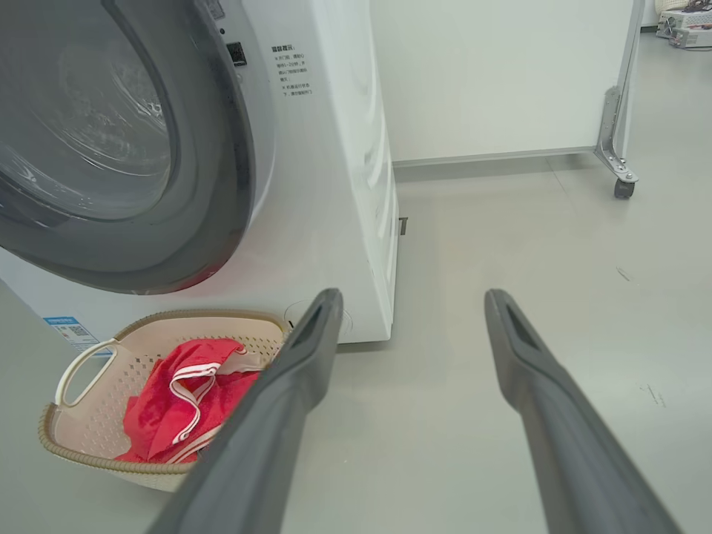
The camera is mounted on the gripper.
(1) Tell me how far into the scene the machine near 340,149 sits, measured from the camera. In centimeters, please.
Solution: It's 37.0 cm away.
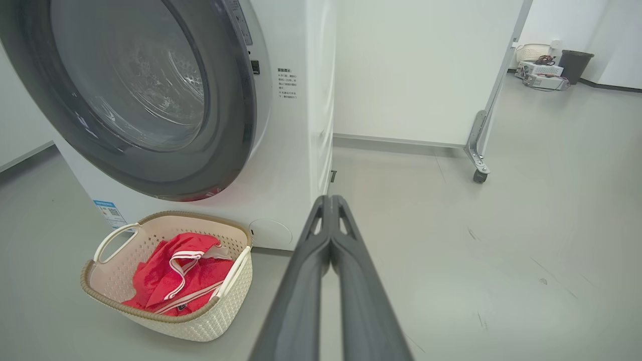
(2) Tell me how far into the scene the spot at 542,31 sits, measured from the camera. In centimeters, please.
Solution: It's 214.9 cm away.
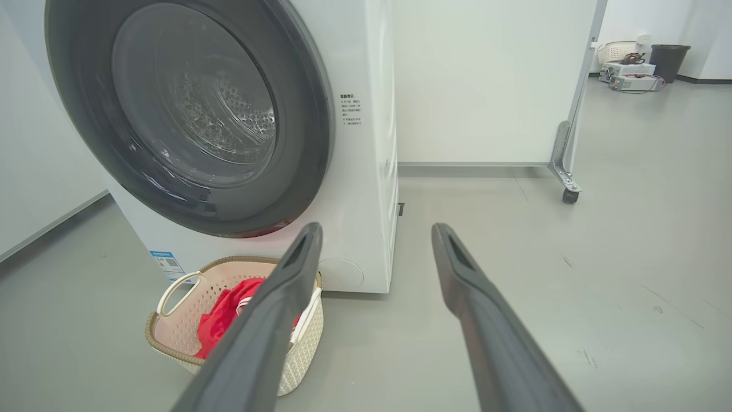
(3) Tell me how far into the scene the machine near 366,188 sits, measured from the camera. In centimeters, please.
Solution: It's 45.4 cm away.
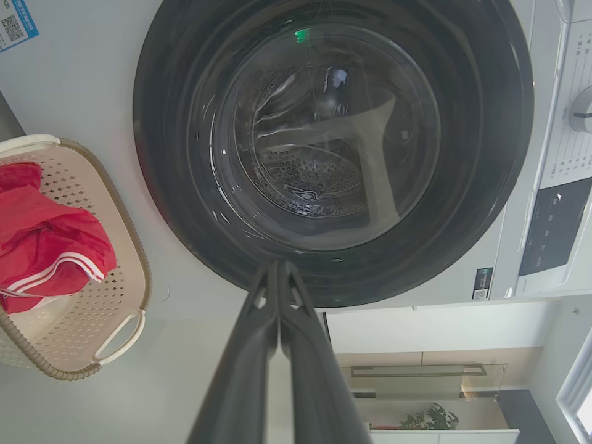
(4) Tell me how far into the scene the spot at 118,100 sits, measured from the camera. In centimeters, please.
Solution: It's 28.0 cm away.
